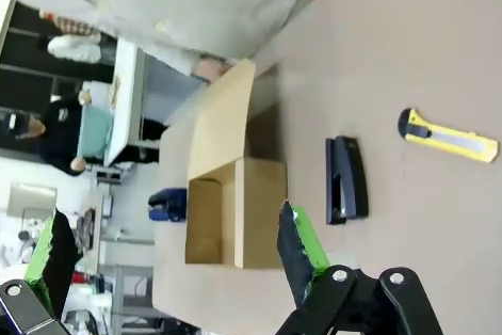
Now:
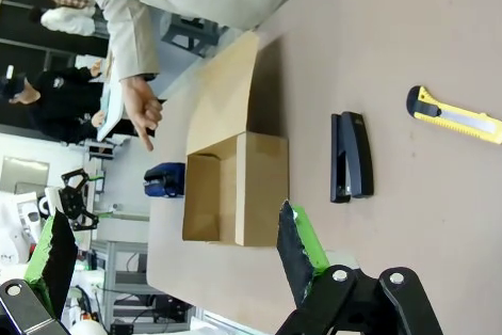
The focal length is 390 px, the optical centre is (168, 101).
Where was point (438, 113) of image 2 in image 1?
[429, 134]
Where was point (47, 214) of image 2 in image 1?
hidden
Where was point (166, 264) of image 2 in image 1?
[171, 287]
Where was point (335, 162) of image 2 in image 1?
[330, 185]
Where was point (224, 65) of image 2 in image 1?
[223, 92]
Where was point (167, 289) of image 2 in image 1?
[172, 311]
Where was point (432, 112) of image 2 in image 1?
[422, 134]
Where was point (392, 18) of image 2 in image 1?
[383, 42]
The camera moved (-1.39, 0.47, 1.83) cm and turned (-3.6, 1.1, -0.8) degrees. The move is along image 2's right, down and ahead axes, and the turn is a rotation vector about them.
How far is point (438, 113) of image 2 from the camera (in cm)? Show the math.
In image 1: (429, 134)
Lens distortion: too large to triangulate
Estimated depth: about 36.2 cm
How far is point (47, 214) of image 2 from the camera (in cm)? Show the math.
In image 1: hidden, so can't triangulate
Estimated depth: about 80.6 cm
